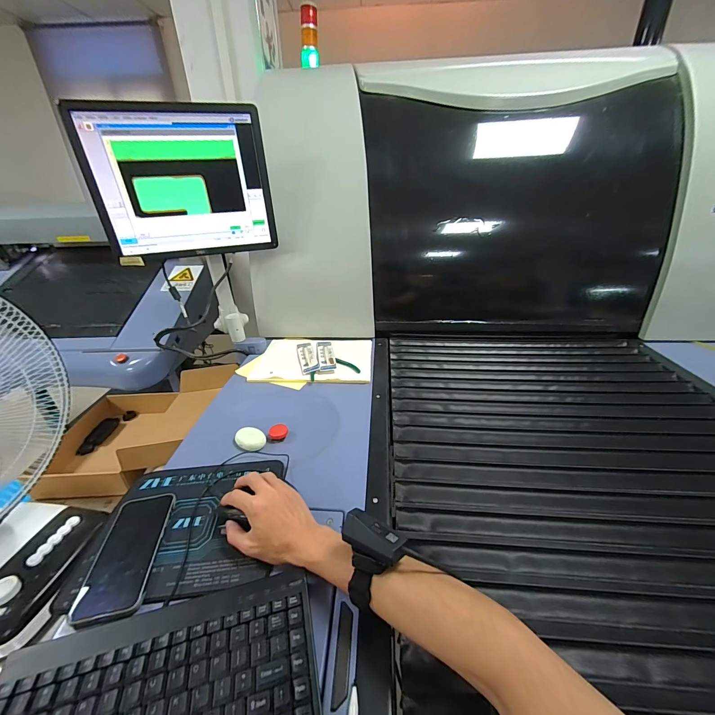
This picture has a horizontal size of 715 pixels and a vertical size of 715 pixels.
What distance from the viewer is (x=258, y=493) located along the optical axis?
43.4 centimetres

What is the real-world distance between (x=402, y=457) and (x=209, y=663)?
37.3 centimetres

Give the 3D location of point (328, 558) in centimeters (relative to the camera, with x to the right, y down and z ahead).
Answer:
(-3.4, 23.3, 36.7)

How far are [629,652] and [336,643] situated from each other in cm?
31.3

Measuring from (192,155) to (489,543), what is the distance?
94.8cm

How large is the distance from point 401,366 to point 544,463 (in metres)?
0.414

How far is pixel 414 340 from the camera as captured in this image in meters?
1.035

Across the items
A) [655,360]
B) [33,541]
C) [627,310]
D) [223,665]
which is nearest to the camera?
[223,665]

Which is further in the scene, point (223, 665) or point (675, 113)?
point (675, 113)

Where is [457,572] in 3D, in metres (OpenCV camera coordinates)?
(0.131, 0.280, 0.413)

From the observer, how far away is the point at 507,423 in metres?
0.676

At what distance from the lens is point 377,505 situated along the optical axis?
48.5 cm

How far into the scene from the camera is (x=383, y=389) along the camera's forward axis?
2.543ft

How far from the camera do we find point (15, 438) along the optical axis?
0.631 metres

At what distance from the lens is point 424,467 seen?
1.837 feet

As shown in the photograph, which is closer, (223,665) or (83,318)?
(223,665)

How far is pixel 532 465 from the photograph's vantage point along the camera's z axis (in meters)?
0.587

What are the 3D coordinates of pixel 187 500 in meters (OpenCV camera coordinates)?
(-0.268, 0.224, 0.497)

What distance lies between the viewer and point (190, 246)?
0.796 metres

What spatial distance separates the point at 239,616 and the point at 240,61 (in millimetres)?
2027

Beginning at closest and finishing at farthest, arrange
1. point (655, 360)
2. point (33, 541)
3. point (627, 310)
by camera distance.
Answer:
point (33, 541) → point (655, 360) → point (627, 310)

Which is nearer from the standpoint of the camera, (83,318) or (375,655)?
(375,655)

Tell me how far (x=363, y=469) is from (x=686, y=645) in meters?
0.423
